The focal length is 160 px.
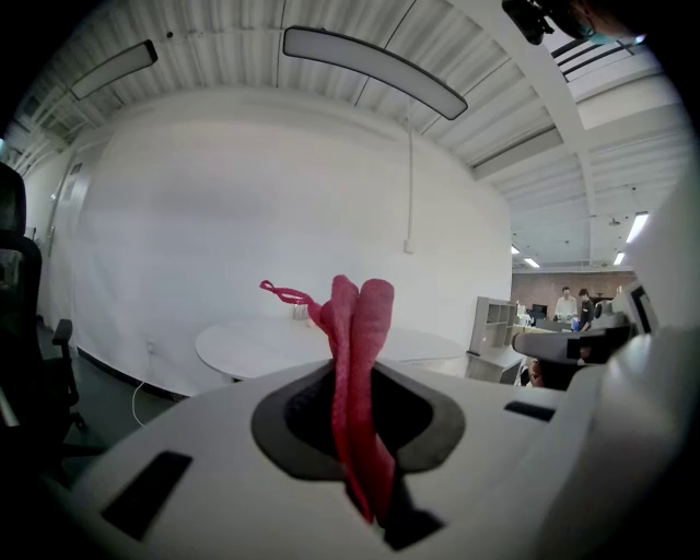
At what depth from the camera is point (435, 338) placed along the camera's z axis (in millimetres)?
799

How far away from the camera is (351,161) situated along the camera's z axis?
0.968m

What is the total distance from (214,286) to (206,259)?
152 mm

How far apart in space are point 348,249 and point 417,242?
1.729 ft

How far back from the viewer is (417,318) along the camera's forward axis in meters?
1.132

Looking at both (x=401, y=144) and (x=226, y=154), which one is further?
(x=401, y=144)

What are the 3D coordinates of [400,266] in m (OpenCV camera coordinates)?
(0.349, -0.093, 1.089)

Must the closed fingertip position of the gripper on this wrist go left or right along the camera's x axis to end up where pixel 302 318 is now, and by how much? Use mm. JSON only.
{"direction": "left", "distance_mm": 268}

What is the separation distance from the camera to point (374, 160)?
1.018m

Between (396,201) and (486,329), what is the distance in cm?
146.6

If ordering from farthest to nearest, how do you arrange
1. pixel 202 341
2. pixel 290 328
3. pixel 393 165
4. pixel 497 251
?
pixel 497 251, pixel 393 165, pixel 290 328, pixel 202 341

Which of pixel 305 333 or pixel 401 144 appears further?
pixel 401 144

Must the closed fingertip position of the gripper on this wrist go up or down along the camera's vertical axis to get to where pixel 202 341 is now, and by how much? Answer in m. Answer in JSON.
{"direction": "down", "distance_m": 0.136}

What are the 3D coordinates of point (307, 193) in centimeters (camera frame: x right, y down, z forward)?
(-24.6, -51.5, 89.4)

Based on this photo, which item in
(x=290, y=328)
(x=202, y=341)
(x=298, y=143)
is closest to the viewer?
(x=202, y=341)

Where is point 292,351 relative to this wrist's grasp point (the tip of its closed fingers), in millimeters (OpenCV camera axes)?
(-185, 171, 366)

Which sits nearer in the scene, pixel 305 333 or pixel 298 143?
pixel 305 333

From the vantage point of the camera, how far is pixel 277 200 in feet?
2.760

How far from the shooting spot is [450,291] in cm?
123.2

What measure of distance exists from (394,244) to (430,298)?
0.496 meters

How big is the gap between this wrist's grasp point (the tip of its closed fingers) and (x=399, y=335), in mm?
793

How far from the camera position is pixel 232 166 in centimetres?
74.1

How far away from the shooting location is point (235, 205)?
766mm

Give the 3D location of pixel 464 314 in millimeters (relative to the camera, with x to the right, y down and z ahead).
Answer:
(1030, 311, 1292)

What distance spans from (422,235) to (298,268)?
90.5 centimetres

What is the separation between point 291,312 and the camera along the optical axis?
2.895 ft

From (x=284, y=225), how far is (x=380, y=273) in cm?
64.2
